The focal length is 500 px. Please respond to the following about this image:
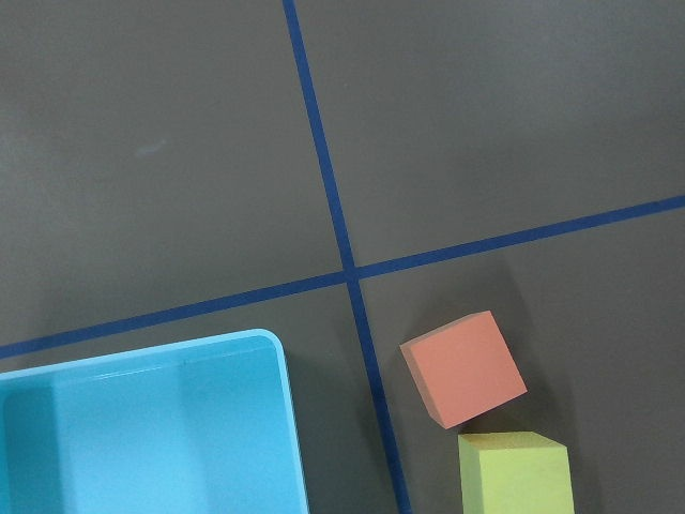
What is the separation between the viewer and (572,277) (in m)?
0.415

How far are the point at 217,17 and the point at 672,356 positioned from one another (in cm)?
48.6

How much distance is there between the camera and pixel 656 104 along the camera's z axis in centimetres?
44.0

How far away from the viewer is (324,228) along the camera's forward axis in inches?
16.46

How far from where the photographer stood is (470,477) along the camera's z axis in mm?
363

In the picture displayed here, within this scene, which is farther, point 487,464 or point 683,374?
point 683,374

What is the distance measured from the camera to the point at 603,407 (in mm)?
399

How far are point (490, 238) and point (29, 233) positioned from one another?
0.387 metres

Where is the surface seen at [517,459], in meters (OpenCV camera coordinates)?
(0.119, 0.136, 0.337)

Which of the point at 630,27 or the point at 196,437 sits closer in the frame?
the point at 196,437

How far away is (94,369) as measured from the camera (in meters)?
0.356

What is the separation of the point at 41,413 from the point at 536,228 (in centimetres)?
42.9

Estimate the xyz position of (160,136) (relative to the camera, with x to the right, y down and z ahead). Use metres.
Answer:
(-0.157, -0.106, 0.429)

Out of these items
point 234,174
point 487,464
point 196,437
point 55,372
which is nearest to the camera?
point 55,372

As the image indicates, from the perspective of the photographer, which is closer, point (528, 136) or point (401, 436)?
point (401, 436)

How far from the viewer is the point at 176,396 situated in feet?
1.289

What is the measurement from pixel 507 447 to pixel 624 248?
0.657ft

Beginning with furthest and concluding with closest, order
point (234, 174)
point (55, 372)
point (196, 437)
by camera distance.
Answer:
point (234, 174)
point (196, 437)
point (55, 372)

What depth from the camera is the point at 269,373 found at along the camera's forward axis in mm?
397

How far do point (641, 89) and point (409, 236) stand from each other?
250 mm

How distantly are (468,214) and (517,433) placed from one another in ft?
0.591

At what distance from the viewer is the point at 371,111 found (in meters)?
0.435

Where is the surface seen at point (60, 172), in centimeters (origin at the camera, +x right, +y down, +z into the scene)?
(-24.0, -7.3, 42.3)
